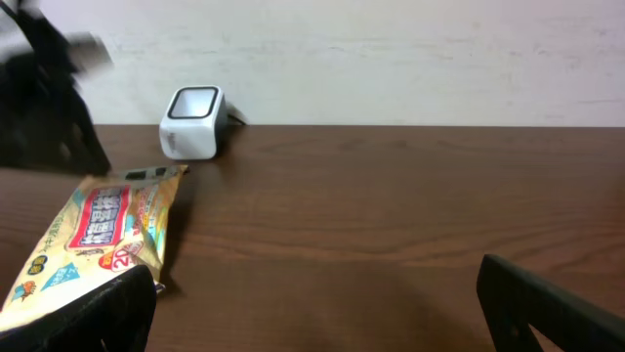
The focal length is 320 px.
What's the camera's distance to the packet at (108, 230)? Use m.
0.310 m.
What is the direct line distance between pixel (302, 33) and the packet at (108, 230)? Use m.
0.408 m.
How far do you reckon pixel (474, 241) is from the white wall at (391, 48)? Use m.
0.344 m.
I need to know which is nearer the camera, pixel (474, 241) or pixel (229, 88).
Pixel (474, 241).
